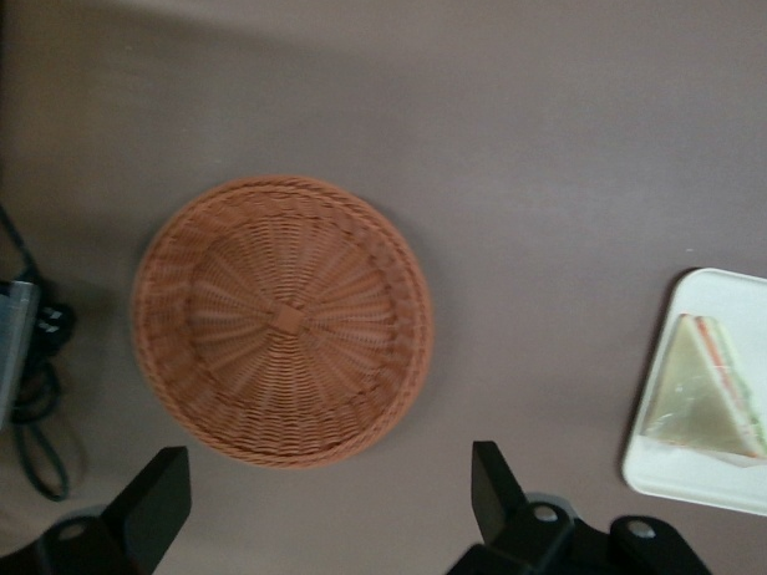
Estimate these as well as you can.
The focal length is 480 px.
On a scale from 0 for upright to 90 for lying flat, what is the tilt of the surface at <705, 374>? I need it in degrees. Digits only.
89
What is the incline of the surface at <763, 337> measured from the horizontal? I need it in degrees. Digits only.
0
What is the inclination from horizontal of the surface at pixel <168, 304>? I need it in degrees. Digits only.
60
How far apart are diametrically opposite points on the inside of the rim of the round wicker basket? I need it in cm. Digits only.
27.5
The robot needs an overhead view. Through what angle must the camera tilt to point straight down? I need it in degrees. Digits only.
10
